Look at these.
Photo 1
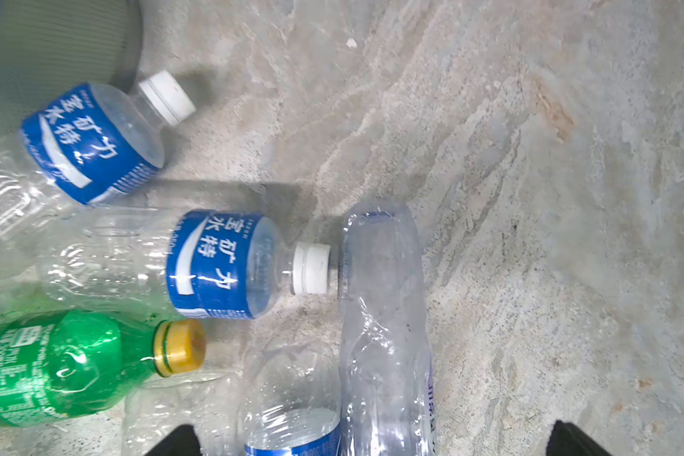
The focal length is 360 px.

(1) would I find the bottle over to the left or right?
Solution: left
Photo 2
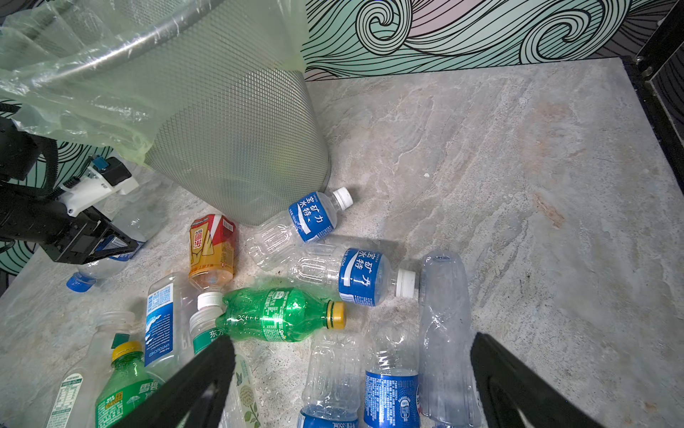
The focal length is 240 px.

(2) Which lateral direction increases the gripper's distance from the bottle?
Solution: right
